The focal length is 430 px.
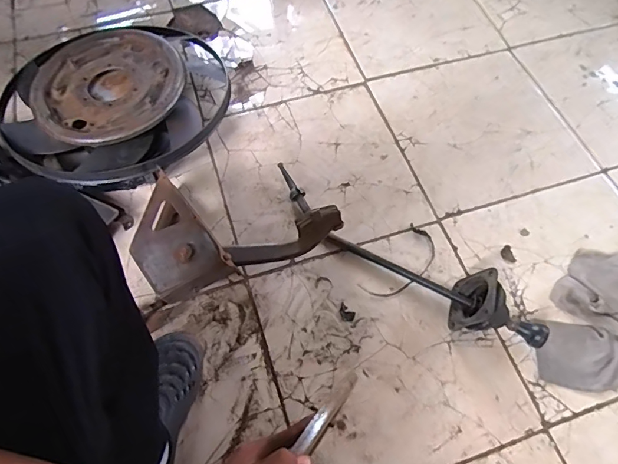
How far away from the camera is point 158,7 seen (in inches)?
44.13

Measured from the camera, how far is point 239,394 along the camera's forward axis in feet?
2.32

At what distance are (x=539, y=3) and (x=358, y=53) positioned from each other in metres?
0.50

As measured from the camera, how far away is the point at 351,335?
2.490 feet

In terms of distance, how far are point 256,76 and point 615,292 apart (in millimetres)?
860

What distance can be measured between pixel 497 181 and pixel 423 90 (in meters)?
0.28

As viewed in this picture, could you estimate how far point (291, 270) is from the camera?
2.662 ft

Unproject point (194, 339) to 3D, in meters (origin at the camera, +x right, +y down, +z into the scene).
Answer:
(-0.190, 0.177, 0.711)

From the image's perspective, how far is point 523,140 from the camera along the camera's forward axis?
0.94 metres

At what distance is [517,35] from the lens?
1.06 m

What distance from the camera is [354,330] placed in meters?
0.76

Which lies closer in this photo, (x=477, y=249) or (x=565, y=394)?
(x=565, y=394)

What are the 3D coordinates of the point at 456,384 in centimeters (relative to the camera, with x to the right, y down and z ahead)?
(25.1, 26.0, 73.0)

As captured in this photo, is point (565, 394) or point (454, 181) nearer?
point (565, 394)

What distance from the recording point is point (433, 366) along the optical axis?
741 millimetres

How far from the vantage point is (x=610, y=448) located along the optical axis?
688 millimetres

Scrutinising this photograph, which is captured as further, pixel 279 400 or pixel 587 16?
pixel 587 16

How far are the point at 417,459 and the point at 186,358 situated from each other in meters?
0.40

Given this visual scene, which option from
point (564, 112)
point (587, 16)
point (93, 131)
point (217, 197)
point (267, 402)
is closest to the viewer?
point (267, 402)

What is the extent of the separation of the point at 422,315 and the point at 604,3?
97.5 centimetres

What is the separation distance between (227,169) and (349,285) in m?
0.36

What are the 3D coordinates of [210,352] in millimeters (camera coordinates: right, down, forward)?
(-169, 207, 736)

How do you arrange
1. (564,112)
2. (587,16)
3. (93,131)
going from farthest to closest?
1. (587,16)
2. (564,112)
3. (93,131)
